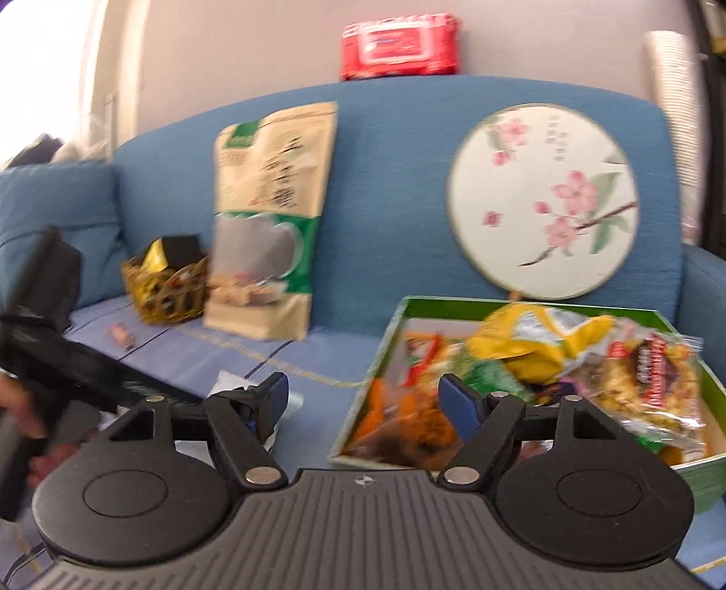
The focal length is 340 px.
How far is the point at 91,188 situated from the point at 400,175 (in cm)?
61.4

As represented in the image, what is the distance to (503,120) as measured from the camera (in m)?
0.29

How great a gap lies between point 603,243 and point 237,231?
15.94 inches

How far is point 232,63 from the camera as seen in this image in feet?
1.64

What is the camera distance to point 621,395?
0.17m

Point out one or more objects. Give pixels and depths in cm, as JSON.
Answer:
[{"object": "round painted fan", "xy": [545, 200], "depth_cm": 29.4}, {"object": "small woven basket", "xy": [166, 291], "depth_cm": 38.6}, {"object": "tall kraft grain pouch", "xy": [268, 218], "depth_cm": 37.3}]

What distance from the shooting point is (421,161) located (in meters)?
0.36

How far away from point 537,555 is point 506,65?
519mm

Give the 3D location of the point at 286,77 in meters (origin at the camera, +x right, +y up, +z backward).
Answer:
(-0.137, 0.371, -0.476)

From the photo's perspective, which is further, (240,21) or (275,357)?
(240,21)

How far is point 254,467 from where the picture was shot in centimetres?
5.8

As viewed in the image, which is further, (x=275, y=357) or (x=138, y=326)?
(x=138, y=326)

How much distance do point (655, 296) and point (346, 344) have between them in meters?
0.36

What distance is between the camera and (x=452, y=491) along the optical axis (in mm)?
53

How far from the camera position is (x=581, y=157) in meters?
0.27

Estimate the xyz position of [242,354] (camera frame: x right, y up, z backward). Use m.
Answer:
(-0.139, -0.065, -0.354)

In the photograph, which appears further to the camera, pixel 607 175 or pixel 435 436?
pixel 607 175

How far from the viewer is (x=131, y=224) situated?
55.5 centimetres
